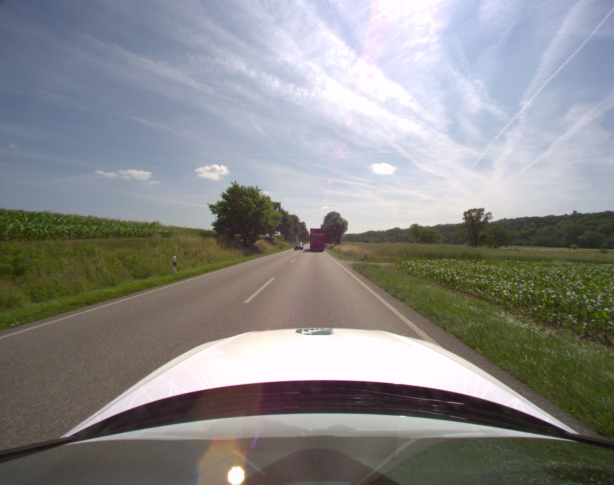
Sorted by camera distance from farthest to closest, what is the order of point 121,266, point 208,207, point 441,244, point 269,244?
point 269,244 > point 208,207 > point 441,244 > point 121,266

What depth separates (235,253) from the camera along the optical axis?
24327 mm

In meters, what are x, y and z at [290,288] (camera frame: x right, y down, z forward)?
(-0.70, 1.57, 7.76)

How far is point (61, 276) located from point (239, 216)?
25.3 m

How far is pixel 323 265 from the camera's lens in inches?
603

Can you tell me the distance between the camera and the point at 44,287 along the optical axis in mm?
6962

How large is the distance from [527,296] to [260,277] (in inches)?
350

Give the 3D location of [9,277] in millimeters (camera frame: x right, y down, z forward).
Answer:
(-7974, 954, 6066)

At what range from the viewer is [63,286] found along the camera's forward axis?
24.0 ft

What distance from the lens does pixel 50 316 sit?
505 centimetres

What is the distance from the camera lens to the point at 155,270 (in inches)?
460

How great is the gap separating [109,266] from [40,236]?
3.81m

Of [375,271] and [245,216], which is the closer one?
[375,271]

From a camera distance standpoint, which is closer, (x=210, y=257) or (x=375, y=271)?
(x=375, y=271)

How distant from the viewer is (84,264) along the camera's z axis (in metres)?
9.23

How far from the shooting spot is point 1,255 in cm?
745

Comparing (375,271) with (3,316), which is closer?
(3,316)

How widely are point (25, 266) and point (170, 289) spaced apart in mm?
4518

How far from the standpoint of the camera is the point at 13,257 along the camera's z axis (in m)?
7.64

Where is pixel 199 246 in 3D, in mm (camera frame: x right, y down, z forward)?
(-9852, 466, 20224)

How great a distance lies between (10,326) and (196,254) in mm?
13629

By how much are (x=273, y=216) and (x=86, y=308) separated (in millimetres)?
29904

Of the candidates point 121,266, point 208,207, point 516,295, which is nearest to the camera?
point 516,295
